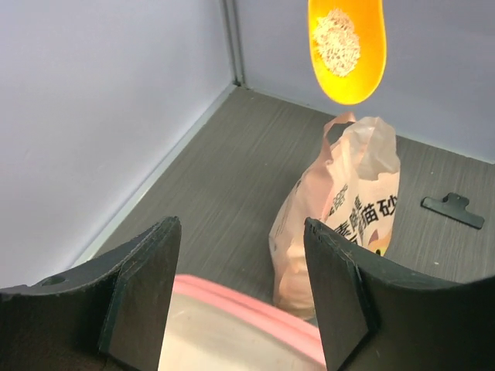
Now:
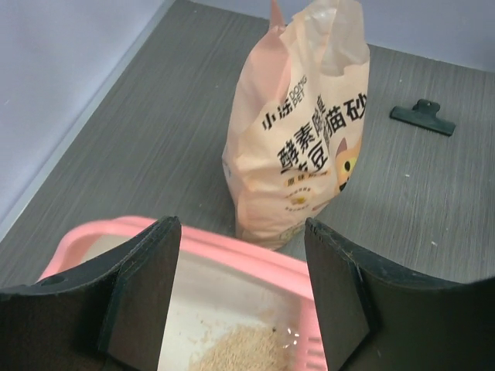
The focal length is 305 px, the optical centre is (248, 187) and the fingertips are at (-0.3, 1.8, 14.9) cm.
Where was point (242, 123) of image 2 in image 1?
[295, 228]
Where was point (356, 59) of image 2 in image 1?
[389, 167]
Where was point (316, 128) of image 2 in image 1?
[353, 225]
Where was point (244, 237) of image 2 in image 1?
[281, 305]
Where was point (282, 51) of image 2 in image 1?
[329, 180]
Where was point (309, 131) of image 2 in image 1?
[347, 227]
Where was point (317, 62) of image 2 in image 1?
[356, 163]
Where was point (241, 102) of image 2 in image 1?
[296, 212]
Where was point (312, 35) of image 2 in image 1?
[353, 144]
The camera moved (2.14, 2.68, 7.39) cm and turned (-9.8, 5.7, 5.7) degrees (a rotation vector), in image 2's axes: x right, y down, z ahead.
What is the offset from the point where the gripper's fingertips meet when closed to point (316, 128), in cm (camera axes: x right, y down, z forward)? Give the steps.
In image 1: (353, 225)
Lens distortion: small
Without the rotation = (353, 225) rotated by (9.8, -5.7, -5.7) degrees = (320, 164)
Disparity in y = 164 - 128 = 36 px
Pixels from centre = 164 - 187 = -23 px
Depth = (focal length * move down - pixels from centre * move ahead) / disparity = (305 * 2.68 - (-23) * 7.39) / 36 = (817.4 - (-169.97)) / 36 = 987.37 / 36 = 27.4 cm
Right of the camera = (x - centre x) * depth / focal length = (316 - 248) * 27.4 / 305 = 6.1 cm
Down from the camera = (y - centre y) * depth / focal length = (128 - 187) * 27.4 / 305 = -5.3 cm
Offset = (right, down, depth) - fingertips = (6.1, -5.3, 27.4) - (-0.3, 1.8, 14.9) = (6.4, -7.1, 12.5) cm
Between the fingers? no
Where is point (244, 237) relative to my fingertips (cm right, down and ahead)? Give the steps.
In image 1: (281, 305)
Lens distortion: small
Without the rotation = (281, 305) rotated by (9.8, -5.7, -5.7) degrees = (258, 246)
Disparity in x = 258 - 244 = 14 px
Pixels from centre = 258 - 248 = 10 px
Depth = (focal length * move right - pixels from centre * move ahead) / disparity = (305 * 2.14 - 10 * 7.39) / 14 = (652.7 - 73.9) / 14 = 578.8 / 14 = 41.3 cm
Right of the camera = (x - centre x) * depth / focal length = (244 - 248) * 41.3 / 305 = -0.5 cm
Down from the camera = (y - centre y) * depth / focal length = (237 - 187) * 41.3 / 305 = 6.8 cm
Offset = (right, down, depth) - fingertips = (-0.5, 6.8, 41.3) - (-0.3, 1.8, 14.9) = (-0.2, 5.0, 26.4) cm
Between the fingers? no
